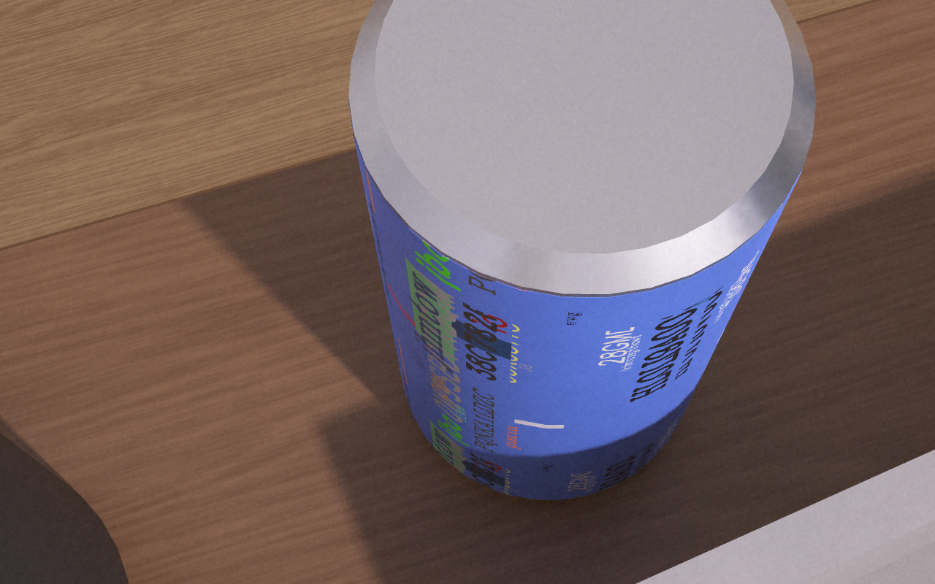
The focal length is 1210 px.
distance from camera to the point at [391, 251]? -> 18.2 centimeters
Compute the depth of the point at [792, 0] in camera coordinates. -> 143.8 centimeters
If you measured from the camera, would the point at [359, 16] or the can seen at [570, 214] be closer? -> The can seen at [570, 214]
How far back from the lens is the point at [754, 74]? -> 16.7 centimeters
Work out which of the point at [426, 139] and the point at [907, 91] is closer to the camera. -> The point at [426, 139]
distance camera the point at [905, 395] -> 27.5 centimeters
